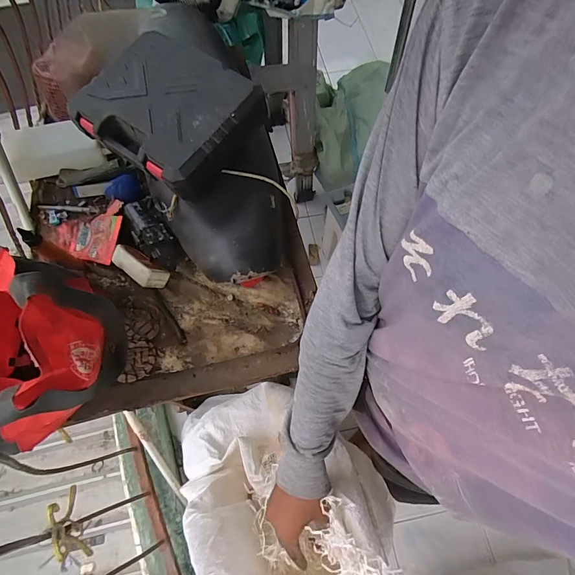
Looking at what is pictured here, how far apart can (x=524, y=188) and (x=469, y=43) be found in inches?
3.07

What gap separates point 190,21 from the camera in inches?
36.29

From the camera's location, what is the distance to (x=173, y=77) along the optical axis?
0.66 meters

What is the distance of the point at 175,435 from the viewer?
128.3 cm

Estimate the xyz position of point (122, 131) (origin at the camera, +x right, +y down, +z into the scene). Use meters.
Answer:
(-0.299, -0.283, 0.661)

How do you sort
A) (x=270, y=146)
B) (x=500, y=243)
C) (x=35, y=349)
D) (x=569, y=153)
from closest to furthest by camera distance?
(x=569, y=153) → (x=500, y=243) → (x=35, y=349) → (x=270, y=146)

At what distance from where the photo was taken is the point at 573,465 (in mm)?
202

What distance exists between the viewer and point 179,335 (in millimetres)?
659

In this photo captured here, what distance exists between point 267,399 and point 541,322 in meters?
0.85

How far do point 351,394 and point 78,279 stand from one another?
1.466 ft

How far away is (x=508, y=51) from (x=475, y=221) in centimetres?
8.0

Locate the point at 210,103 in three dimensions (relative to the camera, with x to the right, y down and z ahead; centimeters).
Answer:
(-13.3, -31.9, 63.3)

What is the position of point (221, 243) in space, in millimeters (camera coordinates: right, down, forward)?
(-113, -74, 619)

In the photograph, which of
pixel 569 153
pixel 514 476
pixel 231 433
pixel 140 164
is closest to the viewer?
pixel 569 153

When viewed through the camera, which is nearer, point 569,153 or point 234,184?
point 569,153

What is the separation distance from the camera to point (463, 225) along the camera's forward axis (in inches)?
8.09

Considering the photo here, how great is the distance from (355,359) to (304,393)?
0.07 metres

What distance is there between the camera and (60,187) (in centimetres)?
76.8

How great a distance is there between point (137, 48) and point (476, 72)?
0.71m

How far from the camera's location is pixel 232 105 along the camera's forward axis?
2.056 ft

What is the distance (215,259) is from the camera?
60.8 cm

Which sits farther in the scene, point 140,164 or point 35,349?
point 140,164
